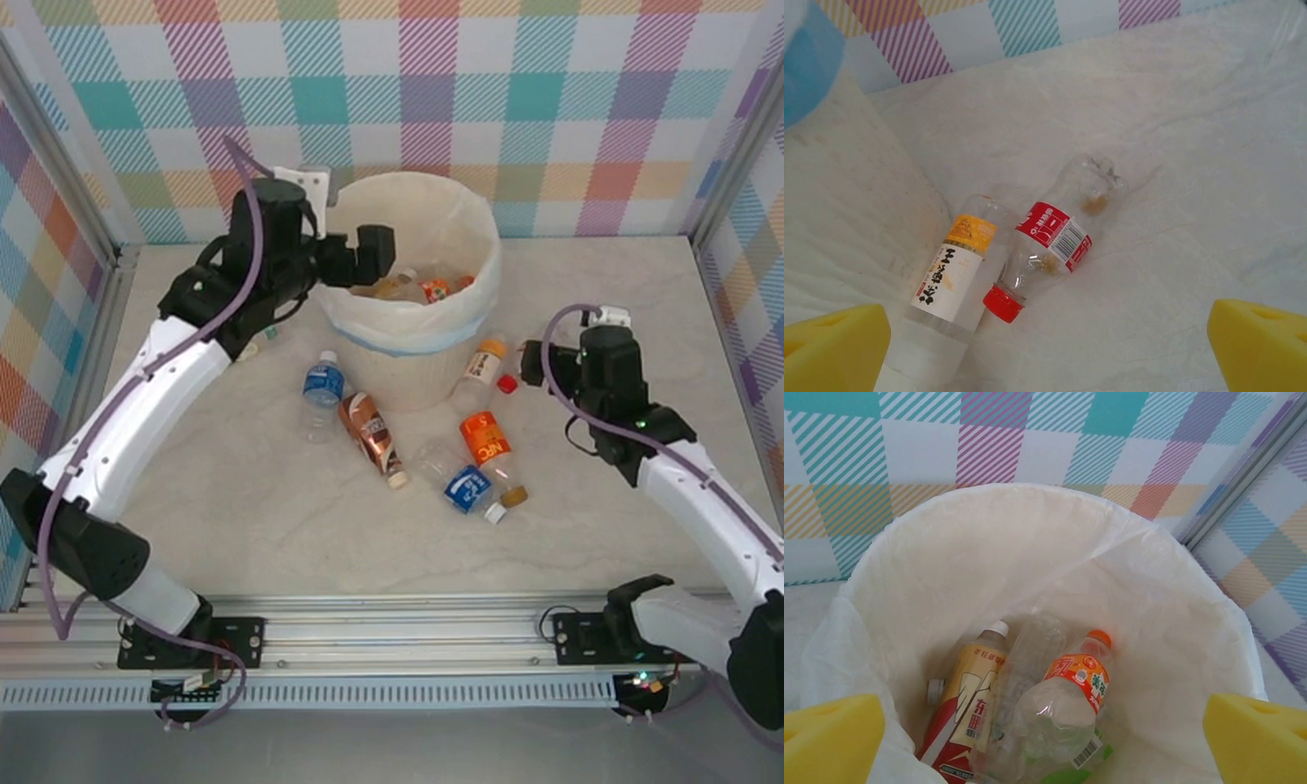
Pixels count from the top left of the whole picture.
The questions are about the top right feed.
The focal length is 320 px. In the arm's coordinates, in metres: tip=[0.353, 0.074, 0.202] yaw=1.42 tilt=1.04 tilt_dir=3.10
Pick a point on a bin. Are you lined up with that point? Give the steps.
Bin: at (841, 187)
Going straight down, the gripper lands at: (1091, 372)
Offset right in the picture ≈ -0.126 m
Offset up in the picture ≈ 0.085 m
Picture right, in the arm's axes = (cos(yaw), sin(yaw)) = (cos(1.42), sin(1.42)) = (0.150, 0.989)
Picture up, in the arm's axes = (-sin(yaw), cos(yaw)) = (-0.989, 0.150)
Move = offset right × picture right + offset up × picture up = -0.126 × (0.150, 0.989) + 0.085 × (-0.989, 0.150) = (-0.103, -0.112) m
Goal = tip + move = (0.353, 0.074) + (-0.103, -0.112) = (0.250, -0.038) m
Distance to move = √((-0.103)² + (-0.112)²) = 0.152 m
Lined up (within 0.02 m)? 0.152 ≥ 0.02, so no
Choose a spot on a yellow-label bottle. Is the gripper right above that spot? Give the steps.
Yellow-label bottle: at (957, 274)
Going straight down, the gripper lands at: (1091, 372)
Offset right in the picture ≈ -0.095 m
Offset up in the picture ≈ 0.066 m
Picture right, in the arm's axes = (cos(yaw), sin(yaw)) = (cos(1.42), sin(1.42)) = (0.150, 0.989)
Picture up, in the arm's axes = (-sin(yaw), cos(yaw)) = (-0.989, 0.150)
Move = offset right × picture right + offset up × picture up = -0.095 × (0.150, 0.989) + 0.066 × (-0.989, 0.150) = (-0.080, -0.084) m
Goal = tip + move = (0.353, 0.074) + (-0.080, -0.084) = (0.273, -0.010) m
Distance to move = √((-0.080)² + (-0.084)²) = 0.116 m
Lined up (within 0.02 m)? 0.116 ≥ 0.02, so no
